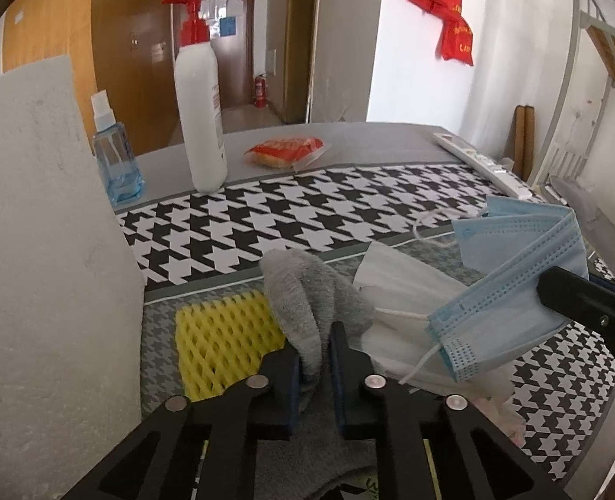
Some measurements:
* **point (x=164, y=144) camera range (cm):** 211.9
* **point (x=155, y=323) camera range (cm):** 14.6
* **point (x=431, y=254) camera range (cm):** 19.7
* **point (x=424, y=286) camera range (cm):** 16.5
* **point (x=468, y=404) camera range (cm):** 5.9
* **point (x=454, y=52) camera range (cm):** 92.0
